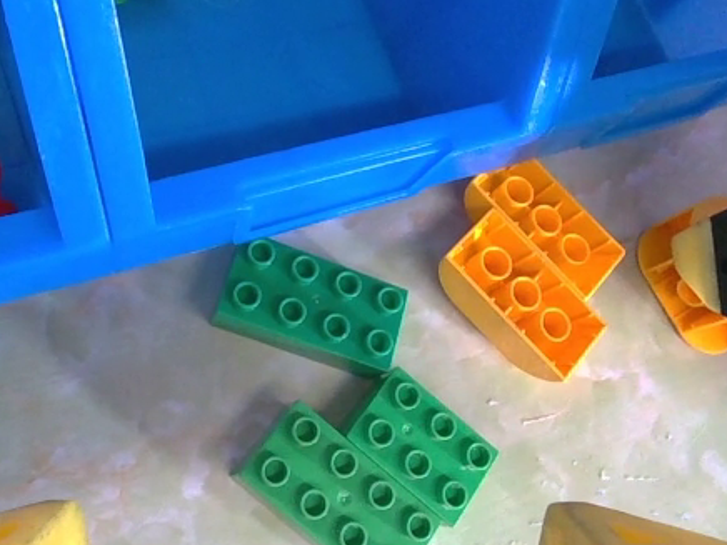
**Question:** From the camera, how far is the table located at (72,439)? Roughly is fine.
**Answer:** 8 in

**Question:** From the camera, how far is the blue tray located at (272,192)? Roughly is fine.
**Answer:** 8 in

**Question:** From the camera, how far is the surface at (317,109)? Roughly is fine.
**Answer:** 11 in

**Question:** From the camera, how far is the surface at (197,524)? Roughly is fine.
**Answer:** 8 in

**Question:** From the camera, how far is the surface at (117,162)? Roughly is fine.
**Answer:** 6 in

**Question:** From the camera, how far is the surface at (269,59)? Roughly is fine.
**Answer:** 11 in

